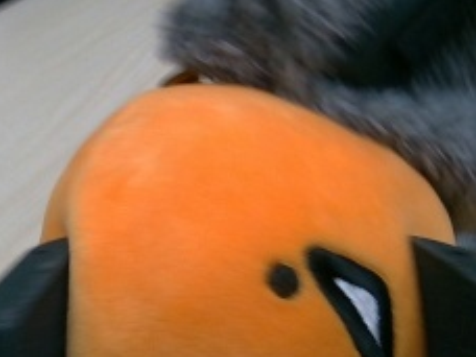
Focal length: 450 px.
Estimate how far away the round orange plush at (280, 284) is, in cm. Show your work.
True size ≈ 6.4 cm
Endpoints: (72, 284), (416, 284)
Apparent size = 416 − 72 = 344 px
Depth = focal length × true size / apparent size = 450 × 6.4 / 344 = 8.4 cm
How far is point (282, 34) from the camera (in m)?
0.112
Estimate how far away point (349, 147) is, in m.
0.091
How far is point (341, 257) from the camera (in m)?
0.081
